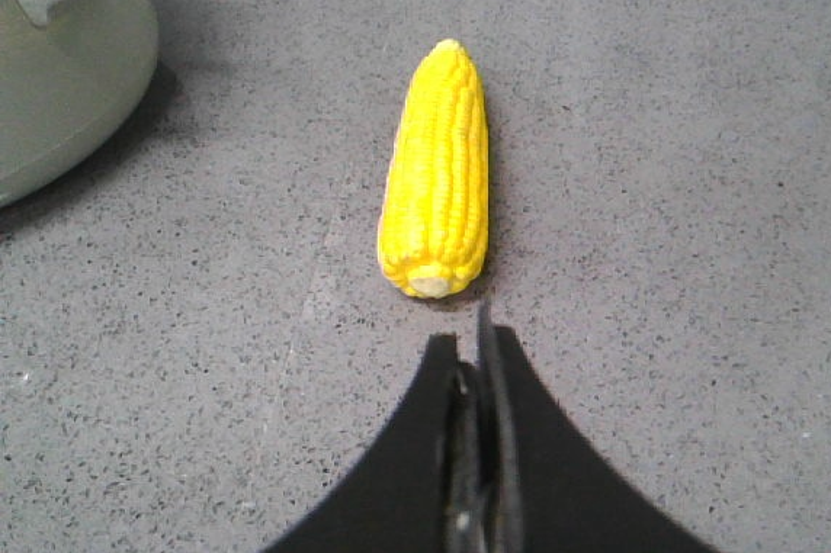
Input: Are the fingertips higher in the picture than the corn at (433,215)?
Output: no
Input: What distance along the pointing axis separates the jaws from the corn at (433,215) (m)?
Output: 0.198 m
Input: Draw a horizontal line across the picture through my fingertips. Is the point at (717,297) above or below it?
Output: above
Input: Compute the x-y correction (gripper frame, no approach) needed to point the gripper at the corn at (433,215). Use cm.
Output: 1.7 cm to the left and 5.2 cm down
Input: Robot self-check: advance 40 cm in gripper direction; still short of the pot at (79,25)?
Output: no
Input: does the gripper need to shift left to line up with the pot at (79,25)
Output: yes
